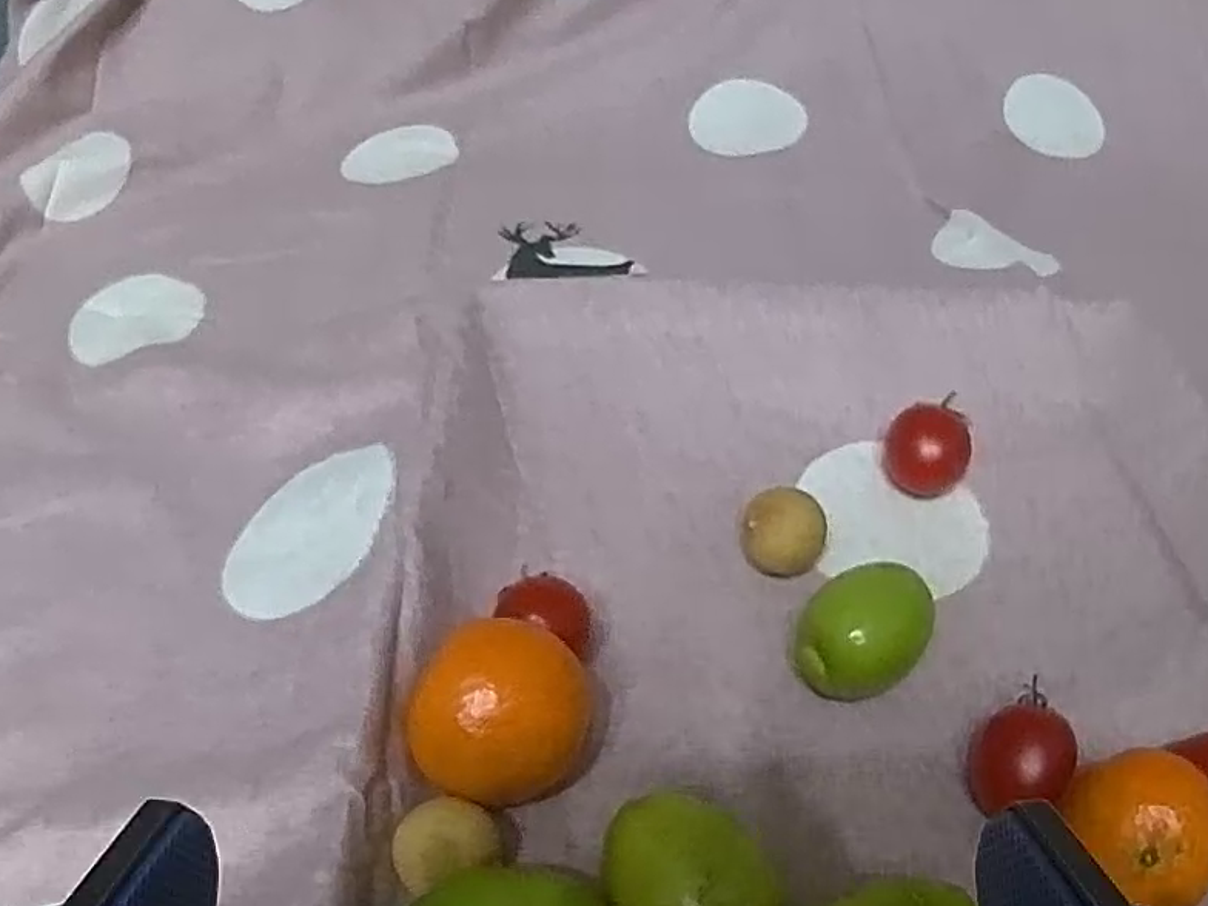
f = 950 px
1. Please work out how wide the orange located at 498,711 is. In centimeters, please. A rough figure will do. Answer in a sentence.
The width across the orange located at 498,711 works out to 5 centimeters.
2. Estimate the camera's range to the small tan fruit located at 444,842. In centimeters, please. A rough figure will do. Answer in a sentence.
The camera sees the small tan fruit located at 444,842 at a depth of 21 centimeters.
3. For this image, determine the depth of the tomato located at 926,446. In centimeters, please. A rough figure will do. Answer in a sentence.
The range from the camera to the tomato located at 926,446 is 30 centimeters.
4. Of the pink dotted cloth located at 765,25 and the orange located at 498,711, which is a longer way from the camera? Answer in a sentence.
Ranking the pink dotted cloth located at 765,25 and the orange located at 498,711 by depth, the farther comes out as the pink dotted cloth.
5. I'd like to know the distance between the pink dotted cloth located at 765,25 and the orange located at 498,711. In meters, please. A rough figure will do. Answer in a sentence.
Measured in 3D, the distance from the pink dotted cloth located at 765,25 to the orange located at 498,711 is 0.49 meters.
